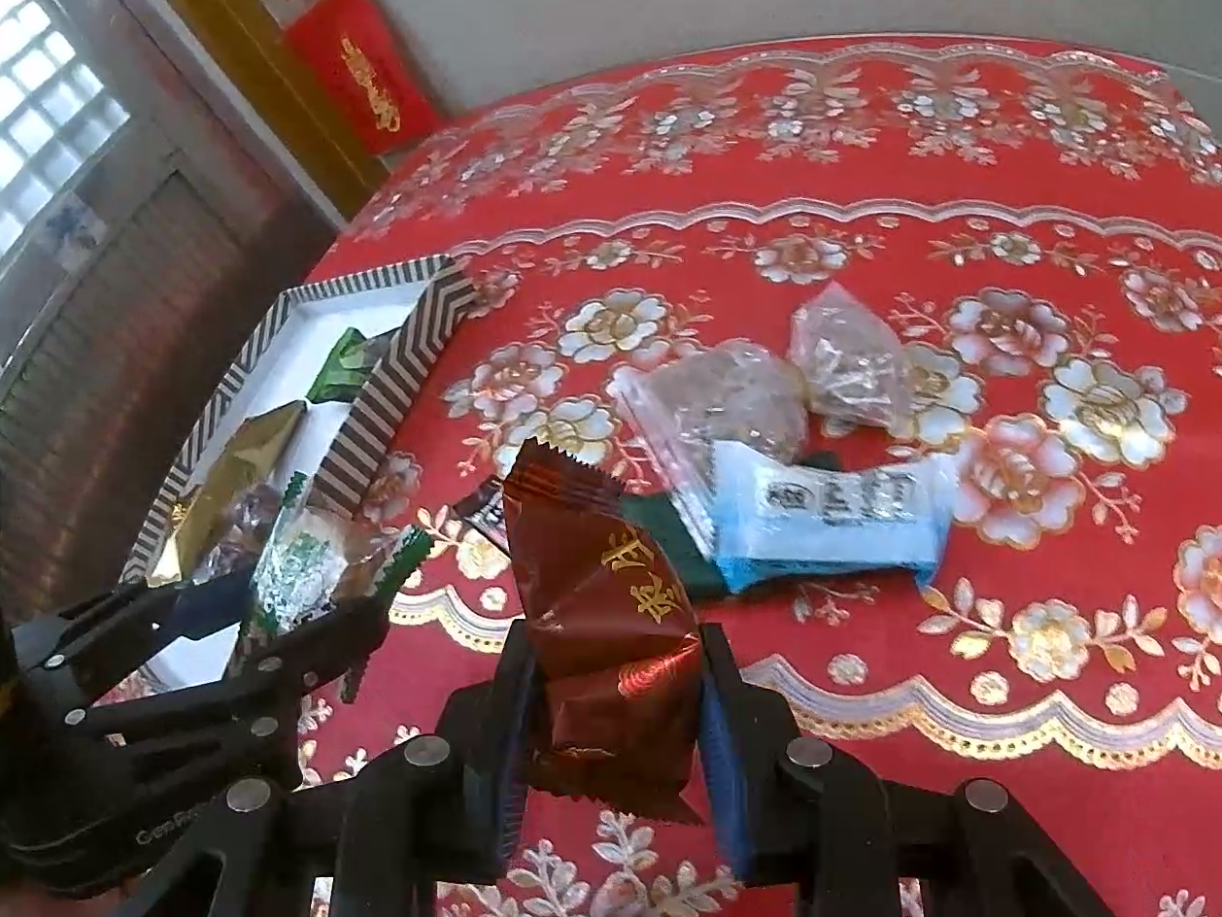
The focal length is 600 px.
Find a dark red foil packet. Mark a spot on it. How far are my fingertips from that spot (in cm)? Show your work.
Where the fingertips would meet: pixel (617, 663), depth ≈ 12.9 cm
Dark red foil packet: pixel (607, 610), depth ≈ 10.2 cm
Forward = object depth − fingertip depth = 10.2 − 12.9 = -2.7 cm
Right of the fingertips ≈ -0.2 cm
Down from the fingertips ≈ -1.7 cm
Distance = √(forward² + right² + down²) = √((-2.7)² + (-0.2)² + (-1.7)²) = 3.2 cm
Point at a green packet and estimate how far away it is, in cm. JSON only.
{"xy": [348, 364], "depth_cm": 34.6}
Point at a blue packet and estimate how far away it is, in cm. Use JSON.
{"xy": [779, 518], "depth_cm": 18.3}
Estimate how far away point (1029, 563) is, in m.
0.173
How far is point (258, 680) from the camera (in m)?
0.132
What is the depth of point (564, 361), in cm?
31.0
